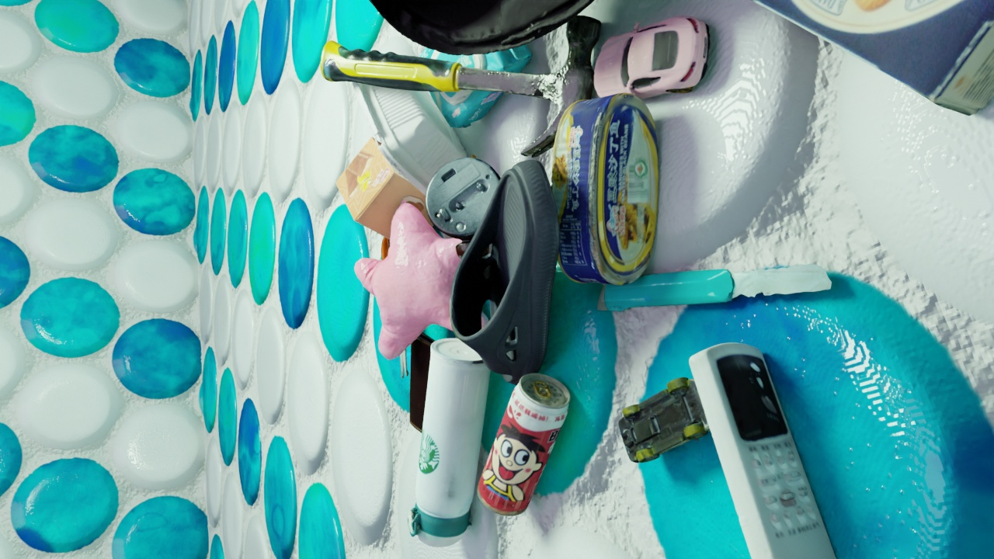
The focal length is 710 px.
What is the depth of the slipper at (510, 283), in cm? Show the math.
Edge pixels: (533, 158), (506, 379)
Actual size across the line of sight ≈ 19.7 cm
Apparent size = √((533 − 506)² + (379 − 158)²) = 223 px
Depth = focal length × actual size ÷ apparent size = 710 × 19.7 ÷ 223 = 62.7 cm
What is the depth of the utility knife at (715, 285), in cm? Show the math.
Edge pixels: (599, 294), (829, 278)
Actual size across the line of sight ≈ 16.7 cm
Apparent size = √((829 − 599)² + (294 − 278)²) = 231 px
Depth = focal length × actual size ÷ apparent size = 710 × 16.7 ÷ 231 = 51.3 cm
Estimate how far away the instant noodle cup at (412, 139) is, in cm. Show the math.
Edge pixels: (356, 85), (427, 187)
Actual size across the line of sight ≈ 14.2 cm
Apparent size = √((427 − 356)² + (187 − 85)²) = 124 px
Depth = focal length × actual size ÷ apparent size = 710 × 14.2 ÷ 124 = 81.3 cm
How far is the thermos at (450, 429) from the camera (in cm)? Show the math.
Edge pixels: (462, 341), (439, 546)
Actual size across the line of sight ≈ 22.2 cm
Apparent size = √((462 − 439)² + (546 − 341)²) = 206 px
Depth = focal length × actual size ÷ apparent size = 710 × 22.2 ÷ 206 = 76.5 cm
